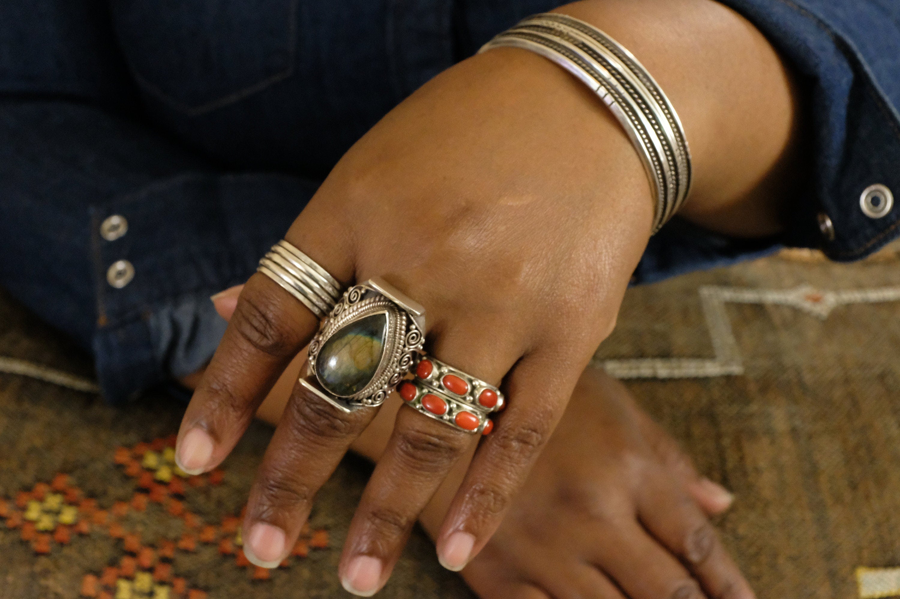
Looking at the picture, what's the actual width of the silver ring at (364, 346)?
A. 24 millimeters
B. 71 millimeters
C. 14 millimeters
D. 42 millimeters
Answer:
A.
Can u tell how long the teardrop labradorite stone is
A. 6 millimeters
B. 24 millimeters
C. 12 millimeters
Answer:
B.
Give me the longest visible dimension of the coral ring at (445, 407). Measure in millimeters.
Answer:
26 millimeters
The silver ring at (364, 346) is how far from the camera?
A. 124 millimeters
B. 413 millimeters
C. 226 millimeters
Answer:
C.
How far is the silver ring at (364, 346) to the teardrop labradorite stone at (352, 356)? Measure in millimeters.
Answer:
4 millimeters
